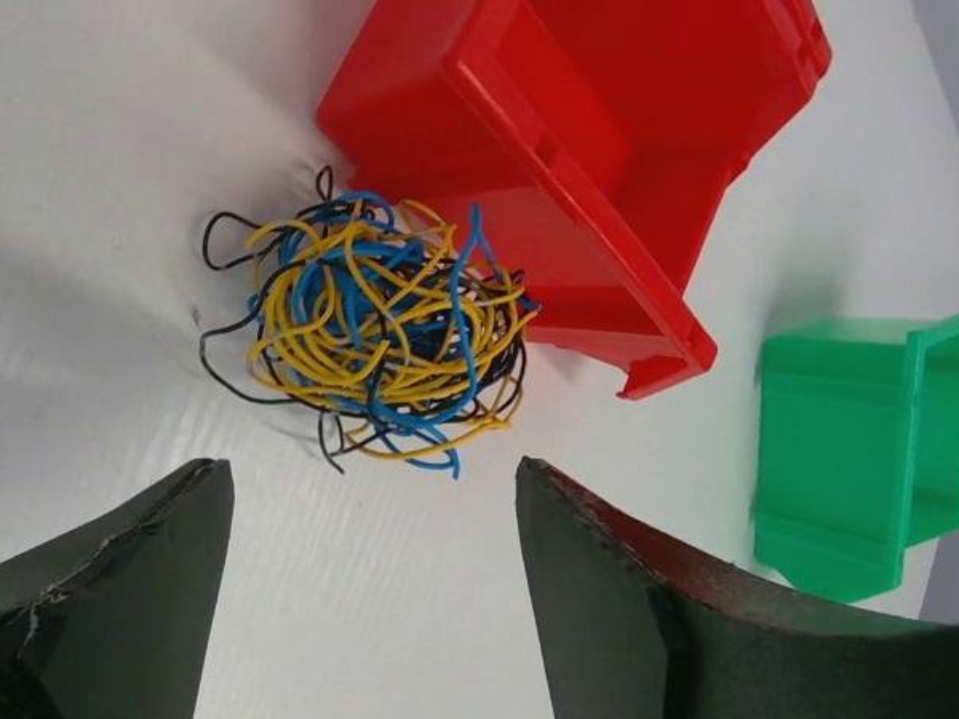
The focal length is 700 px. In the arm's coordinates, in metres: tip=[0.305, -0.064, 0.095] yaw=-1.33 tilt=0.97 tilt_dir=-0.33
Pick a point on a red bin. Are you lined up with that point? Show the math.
Red bin: pixel (579, 112)
Going straight down, the gripper lands at: (216, 431)
Gap right in the picture: about 0.161 m
Gap up in the picture: about 0.119 m
Picture right, in the arm's axes = (cos(yaw), sin(yaw)) = (cos(-1.33), sin(-1.33)) = (0.238, -0.971)
Picture up, in the arm's axes = (-sin(yaw), cos(yaw)) = (0.971, 0.238)
Move = gap right * picture right + gap up * picture up = 0.161 * (0.238, -0.971) + 0.119 * (0.971, 0.238) = (0.154, -0.128) m
New position = tip + move = (0.305, -0.064) + (0.154, -0.128) = (0.459, -0.192) m
Distance to move = sqrt(0.154^2 + (-0.128)^2) = 0.200 m
Lined up (within 0.02 m)? 0.200 >= 0.02, so no
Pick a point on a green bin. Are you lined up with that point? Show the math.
Green bin: pixel (870, 382)
Going straight down, the gripper lands at: (216, 431)
Gap right in the picture: about 0.340 m
Gap up in the picture: about 0.001 m
Picture right, in the arm's axes = (cos(yaw), sin(yaw)) = (cos(-1.33), sin(-1.33)) = (0.238, -0.971)
Picture up, in the arm's axes = (-sin(yaw), cos(yaw)) = (0.971, 0.238)
Move = gap right * picture right + gap up * picture up = 0.340 * (0.238, -0.971) + 0.001 * (0.971, 0.238) = (0.082, -0.330) m
New position = tip + move = (0.305, -0.064) + (0.082, -0.330) = (0.387, -0.394) m
Distance to move = sqrt(0.082^2 + (-0.330)^2) = 0.340 m
Lined up (within 0.02 m)? 0.340 >= 0.02, so no
